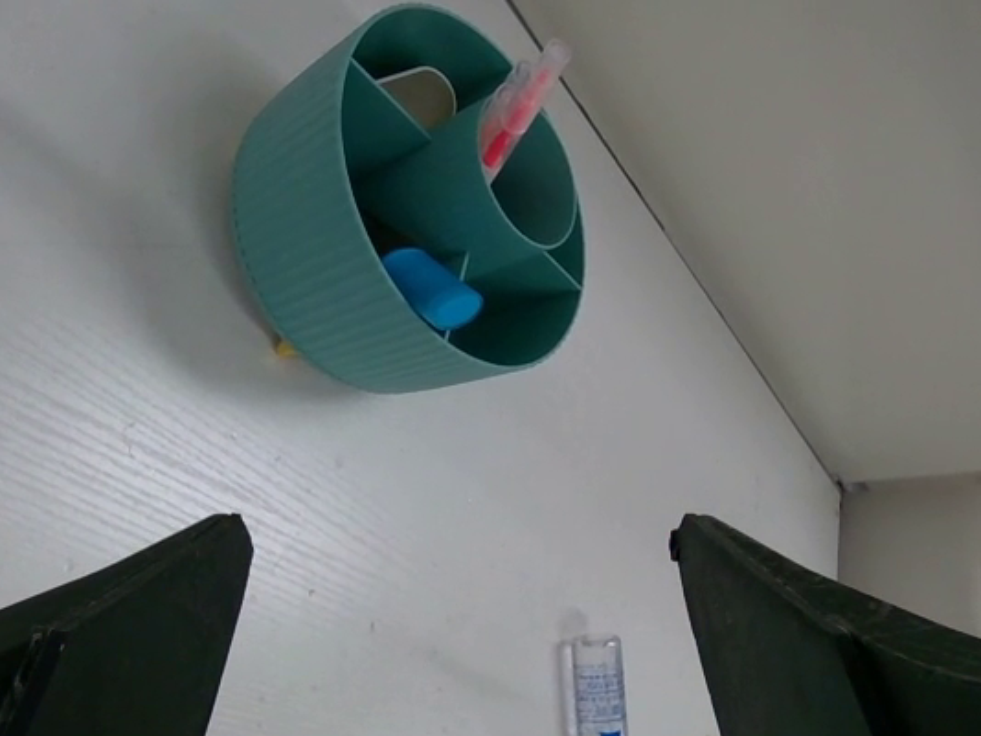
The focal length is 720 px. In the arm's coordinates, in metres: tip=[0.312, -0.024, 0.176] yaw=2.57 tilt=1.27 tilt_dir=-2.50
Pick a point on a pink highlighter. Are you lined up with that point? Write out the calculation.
Pink highlighter: at (518, 96)
Spot straight below the gripper: (123, 565)
Offset right in the image ≈ 0.051 m
Offset up in the image ≈ 0.148 m
Image right, in the arm's axes = (cos(yaw), sin(yaw)) = (cos(2.57), sin(2.57)) = (-0.841, 0.541)
Image up, in the arm's axes = (-sin(yaw), cos(yaw)) = (-0.541, -0.841)
Move = offset right × image right + offset up × image up = 0.051 × (-0.841, 0.541) + 0.148 × (-0.541, -0.841) = (-0.123, -0.097) m
Goal = tip + move = (0.312, -0.024) + (-0.123, -0.097) = (0.189, -0.121) m
Distance to move = √((-0.123)² + (-0.097)²) = 0.157 m
Lined up (within 0.02 m)? 0.157 ≥ 0.02, so no
